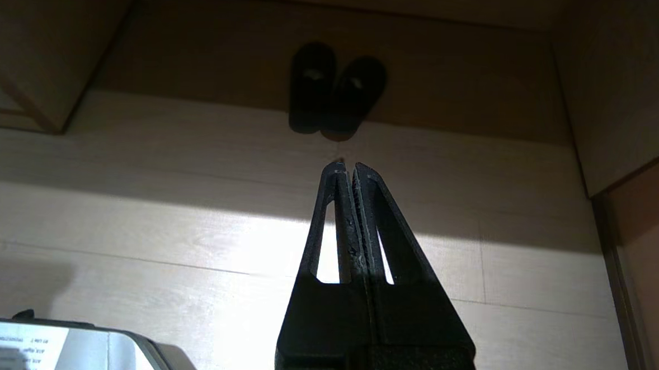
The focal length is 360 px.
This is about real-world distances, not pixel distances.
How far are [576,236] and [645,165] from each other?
0.182 m

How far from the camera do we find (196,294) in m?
0.656

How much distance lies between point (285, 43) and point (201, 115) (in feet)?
0.994

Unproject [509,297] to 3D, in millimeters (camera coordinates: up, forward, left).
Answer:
(-216, 690, -343)

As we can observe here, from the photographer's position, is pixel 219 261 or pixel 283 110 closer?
pixel 219 261

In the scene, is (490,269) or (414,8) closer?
(490,269)

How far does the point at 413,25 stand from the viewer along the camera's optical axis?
100.9 cm

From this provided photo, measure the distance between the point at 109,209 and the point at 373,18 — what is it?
2.703 feet

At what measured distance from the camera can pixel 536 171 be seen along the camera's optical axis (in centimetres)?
82.2

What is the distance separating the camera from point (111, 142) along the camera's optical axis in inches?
30.97

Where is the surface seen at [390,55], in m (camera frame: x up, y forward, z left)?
(0.345, 0.954, -0.159)

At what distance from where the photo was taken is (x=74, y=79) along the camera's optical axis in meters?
0.790

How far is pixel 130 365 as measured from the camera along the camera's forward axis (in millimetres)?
386

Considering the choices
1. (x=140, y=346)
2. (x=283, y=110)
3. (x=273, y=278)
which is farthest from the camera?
(x=283, y=110)

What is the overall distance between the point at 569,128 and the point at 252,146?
764mm

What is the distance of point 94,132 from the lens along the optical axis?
796 mm

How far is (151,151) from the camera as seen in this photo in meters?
0.783

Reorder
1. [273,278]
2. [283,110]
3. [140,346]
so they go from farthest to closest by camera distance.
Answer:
1. [283,110]
2. [273,278]
3. [140,346]

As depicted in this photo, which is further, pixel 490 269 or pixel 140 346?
pixel 490 269

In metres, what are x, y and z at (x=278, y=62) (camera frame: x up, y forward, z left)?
(0.315, 0.919, 0.133)

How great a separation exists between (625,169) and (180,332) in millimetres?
886

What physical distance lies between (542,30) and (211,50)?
0.917 meters

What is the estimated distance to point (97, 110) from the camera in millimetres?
822
